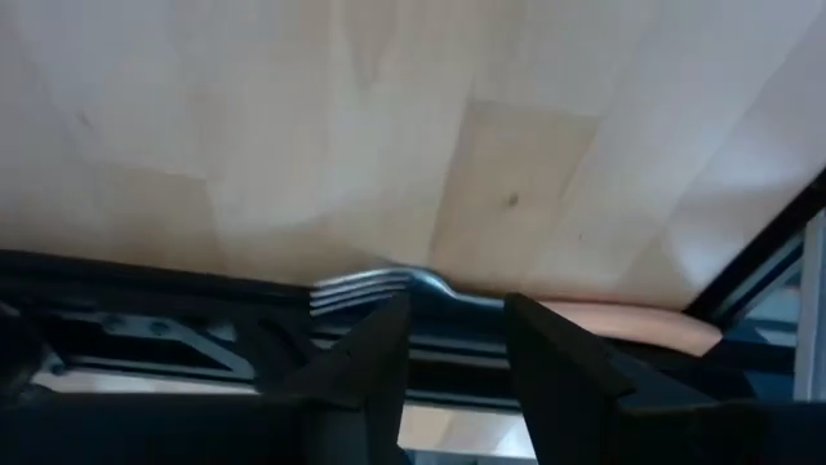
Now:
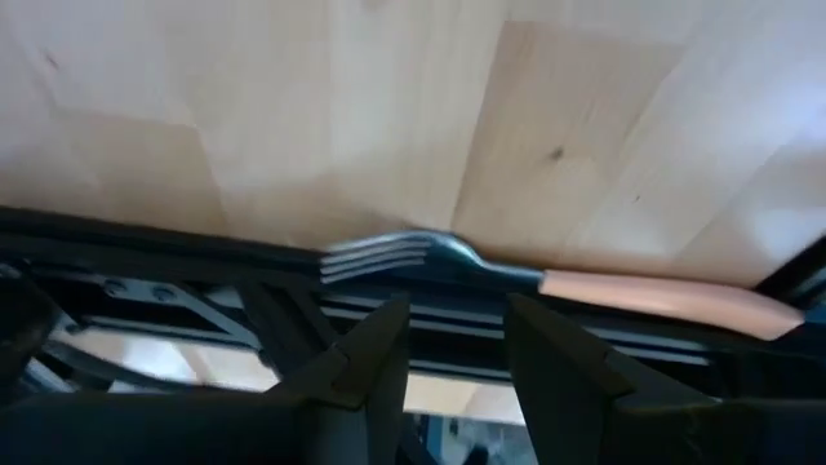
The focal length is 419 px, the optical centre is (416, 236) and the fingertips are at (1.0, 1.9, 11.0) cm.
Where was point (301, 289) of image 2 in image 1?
[292, 322]
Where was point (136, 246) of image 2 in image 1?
[133, 285]
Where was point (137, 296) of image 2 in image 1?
[134, 332]
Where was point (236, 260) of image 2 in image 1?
[231, 296]
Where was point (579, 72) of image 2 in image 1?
[525, 138]
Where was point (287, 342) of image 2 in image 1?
[280, 371]
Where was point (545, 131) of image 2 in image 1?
[500, 183]
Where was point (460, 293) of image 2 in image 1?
[436, 323]
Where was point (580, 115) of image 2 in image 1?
[528, 170]
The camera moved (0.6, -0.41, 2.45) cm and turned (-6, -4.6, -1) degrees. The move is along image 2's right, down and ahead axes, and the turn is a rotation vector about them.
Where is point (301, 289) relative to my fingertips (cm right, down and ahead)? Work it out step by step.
Match in image 1: (292, 322)
Lens distortion: small
Without the rotation = (292, 322) rotated by (6, 4.6, 1) degrees = (328, 274)
Disparity in x = 328 − 301 = 27 px
Pixels from centre = 328 − 416 = -88 px
Depth = (focal length × move right − pixels from centre × move ahead) ÷ disparity = (419 × 0.6 − (-88) × 2.45) ÷ 27 = (251.4 − (-215.6)) ÷ 27 = 467 ÷ 27 = 17.3 cm
Right of the camera = (x − centre x) × depth ÷ focal length = (301 − 416) × 17.3 ÷ 419 = -4.7 cm
Down from the camera = (y − centre y) × depth ÷ focal length = (289 − 236) × 17.3 ÷ 419 = 2.2 cm
Offset = (right, down, depth) − fingertips = (-4.7, 2.2, 17.3) − (1.0, 1.9, 11.0) = (-5.7, 0.3, 6.3) cm
Between the fingers? no
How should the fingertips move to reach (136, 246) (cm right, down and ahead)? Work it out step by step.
Match in image 1: (133, 285)
Lens distortion: small
Without the rotation = (133, 285) rotated by (6, 4.6, 1) degrees = (181, 235)
Disparity in x = 181 − 136 = 45 px
Pixels from centre = 181 − 416 = -235 px
Depth = (focal length × move right − pixels from centre × move ahead) ÷ disparity = (419 × 0.6 − (-235) × 2.45) ÷ 45 = (251.4 − (-575.75)) ÷ 45 = 827.15 ÷ 45 = 18.4 cm
Right of the camera ≈ -12.5 cm
Down from the camera ≈ 0.4 cm
Offset = (right, down, depth) − fingertips = (-12.5, 0.4, 18.4) − (1.0, 1.9, 11.0) = (-13.5, -1.5, 7.4) cm
Between the fingers? no
